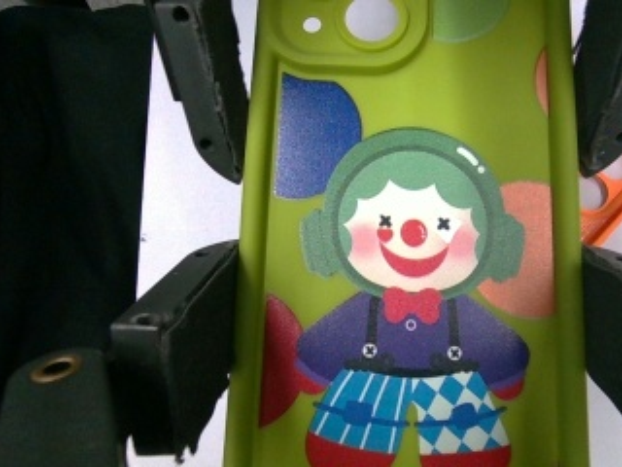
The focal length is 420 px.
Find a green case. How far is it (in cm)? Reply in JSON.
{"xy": [411, 337], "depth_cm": 7.6}
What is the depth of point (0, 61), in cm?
23.1
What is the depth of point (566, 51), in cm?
8.7
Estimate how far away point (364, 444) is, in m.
0.07
